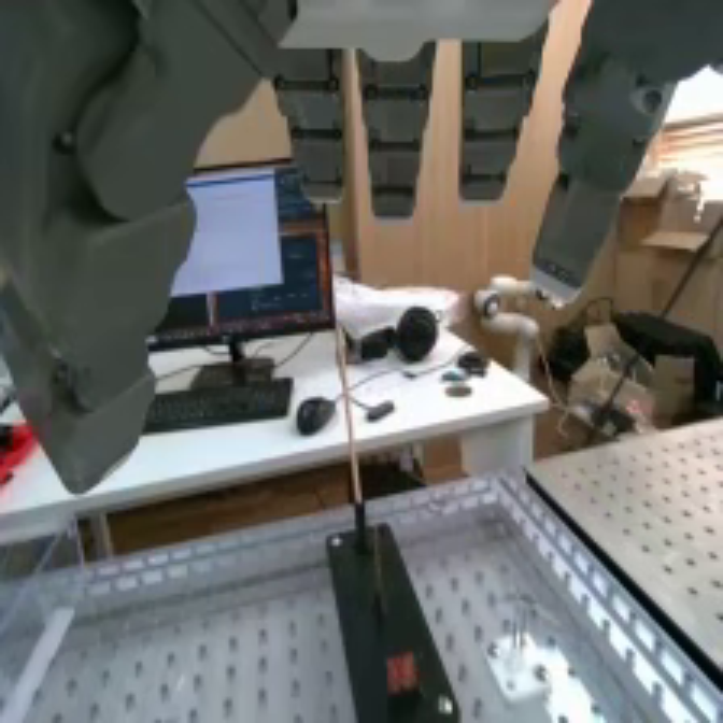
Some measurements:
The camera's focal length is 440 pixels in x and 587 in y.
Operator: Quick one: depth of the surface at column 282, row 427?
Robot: 870 mm
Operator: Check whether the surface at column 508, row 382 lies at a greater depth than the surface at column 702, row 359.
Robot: no
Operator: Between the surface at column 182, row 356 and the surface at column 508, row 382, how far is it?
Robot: 905 mm
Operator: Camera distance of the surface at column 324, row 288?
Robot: 1078 mm
